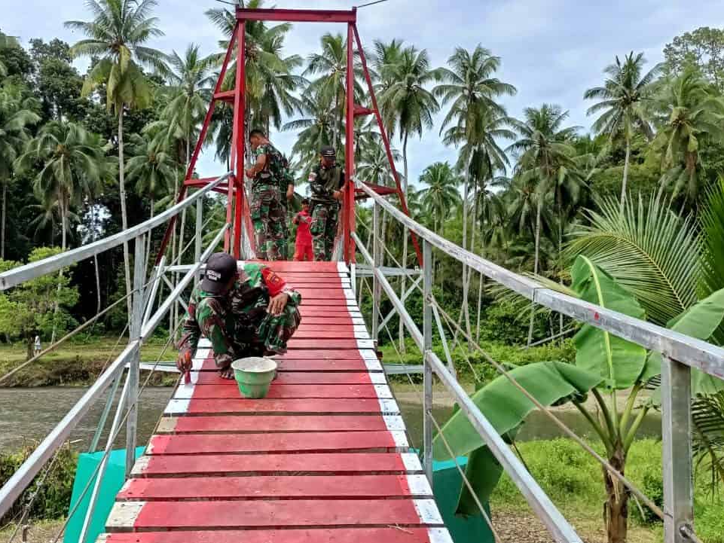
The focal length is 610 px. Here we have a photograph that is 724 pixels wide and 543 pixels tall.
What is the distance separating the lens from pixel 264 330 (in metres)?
4.08

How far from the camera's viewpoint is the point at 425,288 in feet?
9.80

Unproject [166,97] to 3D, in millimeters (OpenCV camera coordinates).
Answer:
(-11353, -10123, 35034)

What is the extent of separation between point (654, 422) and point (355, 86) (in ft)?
61.1

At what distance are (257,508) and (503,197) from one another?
137 feet

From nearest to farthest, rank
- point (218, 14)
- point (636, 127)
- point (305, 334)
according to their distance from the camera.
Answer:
point (305, 334), point (218, 14), point (636, 127)

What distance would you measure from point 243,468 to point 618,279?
366 cm

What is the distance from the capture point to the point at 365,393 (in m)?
3.86

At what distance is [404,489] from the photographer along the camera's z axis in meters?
2.82

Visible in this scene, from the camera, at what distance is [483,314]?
4166 centimetres

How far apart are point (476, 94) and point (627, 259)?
27.2 meters

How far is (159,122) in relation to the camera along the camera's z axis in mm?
31818

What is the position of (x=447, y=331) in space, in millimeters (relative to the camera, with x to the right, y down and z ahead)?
(5403, 3853, 39644)

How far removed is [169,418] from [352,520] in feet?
4.26

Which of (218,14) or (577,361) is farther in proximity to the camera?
(218,14)

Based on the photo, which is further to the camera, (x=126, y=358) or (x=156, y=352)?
(x=156, y=352)

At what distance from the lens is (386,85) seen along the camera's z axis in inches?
1230

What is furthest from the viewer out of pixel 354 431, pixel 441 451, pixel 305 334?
pixel 305 334

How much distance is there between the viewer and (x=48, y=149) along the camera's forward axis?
3040 centimetres

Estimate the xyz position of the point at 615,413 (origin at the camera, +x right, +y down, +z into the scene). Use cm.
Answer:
(183, 103, 457)

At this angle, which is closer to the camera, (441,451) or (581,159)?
(441,451)

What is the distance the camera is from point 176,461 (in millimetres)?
2946

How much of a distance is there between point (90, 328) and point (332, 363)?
36.0 m
